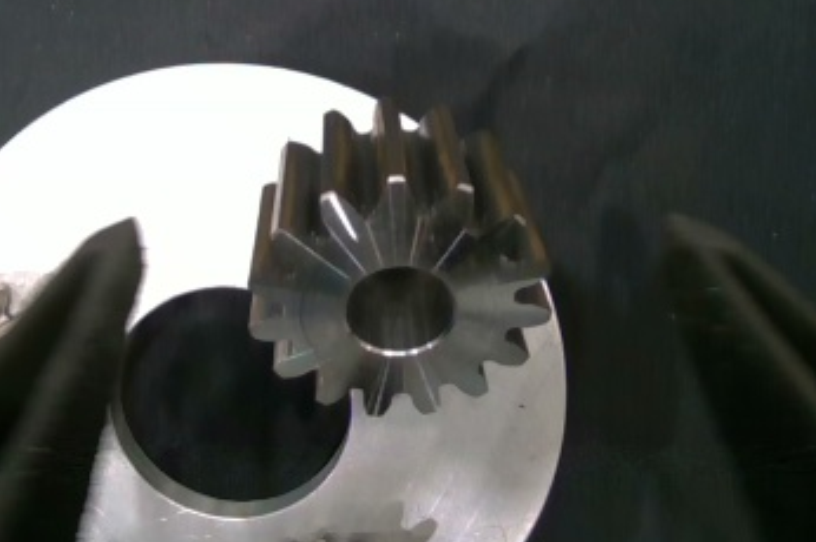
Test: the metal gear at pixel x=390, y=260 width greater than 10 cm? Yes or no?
no
